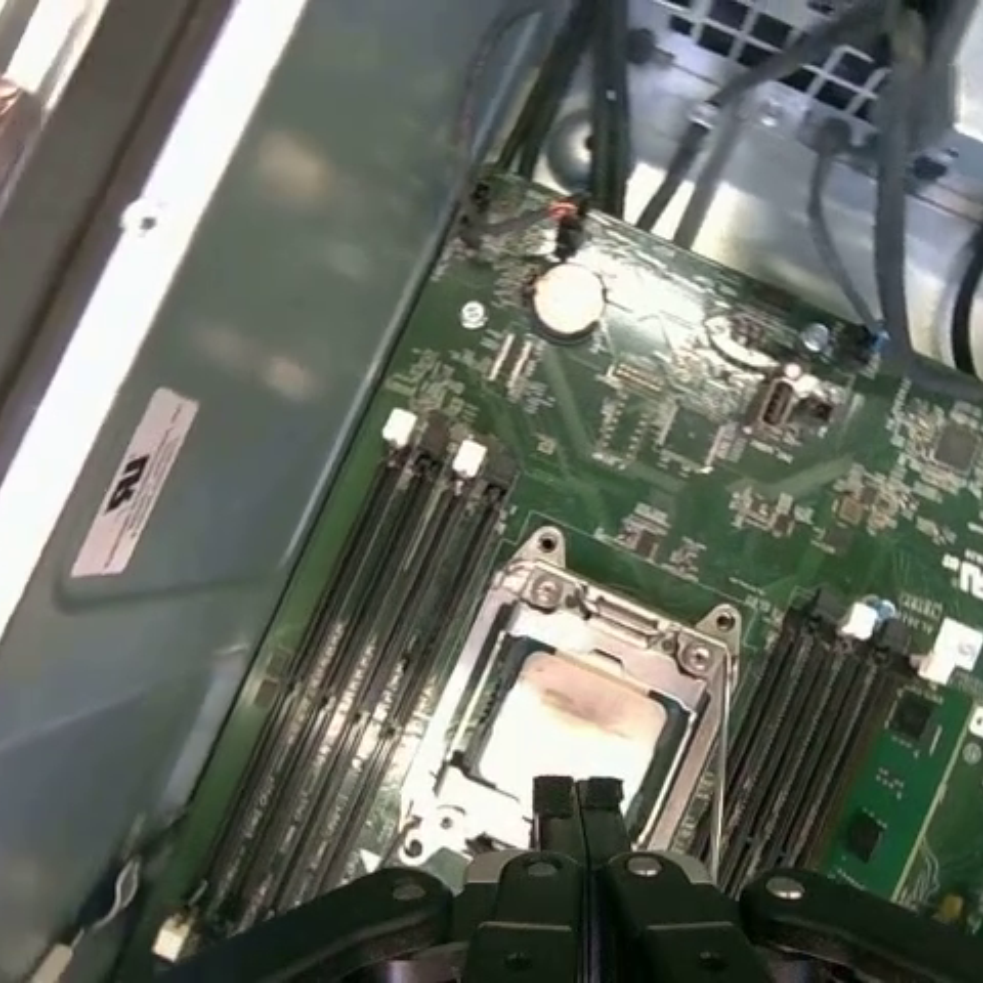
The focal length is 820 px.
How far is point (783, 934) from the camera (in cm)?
10.3
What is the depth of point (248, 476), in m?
0.17
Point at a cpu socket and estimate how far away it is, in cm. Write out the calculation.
Location: (576, 680)
Edges: (446, 681), (697, 792)
Size in the image = √((697 - 446)² + (792 - 681)²) = 274 px
Actual size ≈ 7.8 cm
Depth = focal length × actual size / size in the image = 820 × 7.8 / 274 = 23.3 cm
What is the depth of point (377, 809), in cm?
22.8
